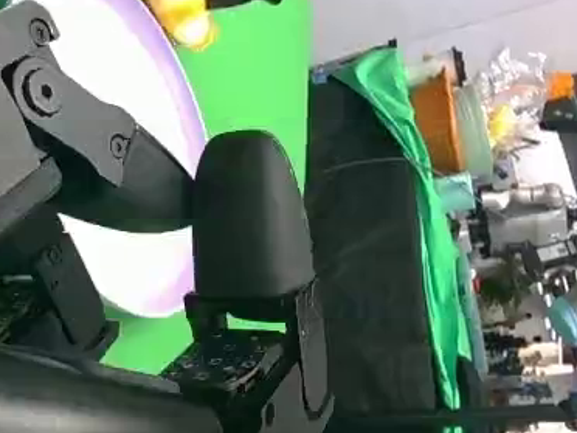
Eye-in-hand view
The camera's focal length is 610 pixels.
Q: Pixel (146, 286) is how far from the camera?
A. 2.7 inches
B. 12.9 inches
C. 5.9 inches
D. 28.2 inches
A: B
Q: How long would a straight line from pixel (186, 140) to pixel (152, 360) be?
A. 6.0 inches
B. 11.7 inches
C. 3.0 inches
A: A
Q: Check which of pixel (152, 360) and pixel (326, 245) is farther from the camera.
A. pixel (152, 360)
B. pixel (326, 245)
A: B
Q: Check: pixel (109, 59) nearer than 9 inches to camera?
A. Yes
B. No
A: B
Q: How far does the camera sit from pixel (186, 140)?
A. 16.2 inches
B. 24.6 inches
C. 10.7 inches
A: A
Q: How much is the distance from pixel (109, 59) to pixel (146, 286)?
A. 9.9 inches
B. 18.6 inches
C. 5.3 inches
D. 2.8 inches
A: C
